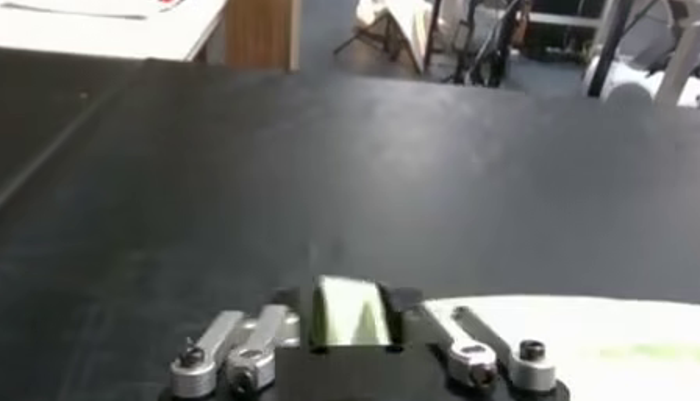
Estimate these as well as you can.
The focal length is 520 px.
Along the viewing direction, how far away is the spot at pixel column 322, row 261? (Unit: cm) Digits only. 28.8
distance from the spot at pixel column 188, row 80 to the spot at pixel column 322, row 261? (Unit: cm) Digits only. 29.1
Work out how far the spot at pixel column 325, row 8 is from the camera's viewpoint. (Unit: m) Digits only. 4.312
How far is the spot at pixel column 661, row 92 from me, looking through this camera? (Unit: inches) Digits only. 67.0
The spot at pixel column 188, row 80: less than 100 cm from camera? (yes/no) yes
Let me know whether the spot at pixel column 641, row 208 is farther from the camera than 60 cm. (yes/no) no
